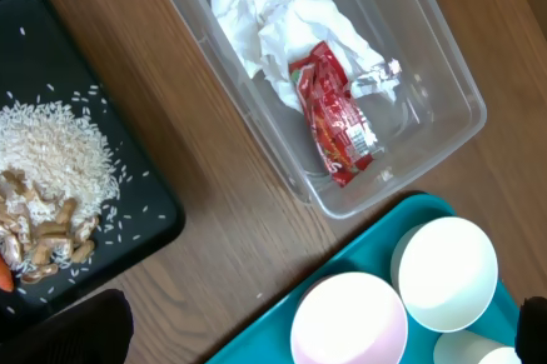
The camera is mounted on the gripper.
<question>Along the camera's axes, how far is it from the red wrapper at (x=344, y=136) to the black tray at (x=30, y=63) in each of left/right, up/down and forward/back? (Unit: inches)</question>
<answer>left: 11.1, up: 2.4, back: 2.1</answer>
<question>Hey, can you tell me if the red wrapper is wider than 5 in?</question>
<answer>no</answer>
